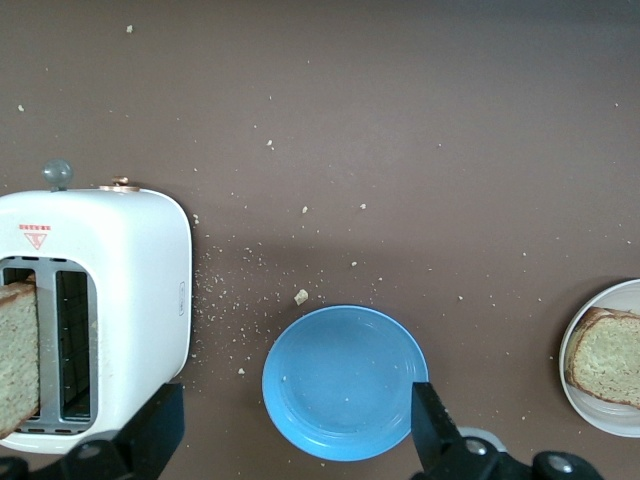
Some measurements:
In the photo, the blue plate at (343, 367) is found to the right of the gripper.
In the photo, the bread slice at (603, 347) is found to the right of the gripper.
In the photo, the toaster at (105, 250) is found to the left of the gripper.
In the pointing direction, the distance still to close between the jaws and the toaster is fourteen centimetres.
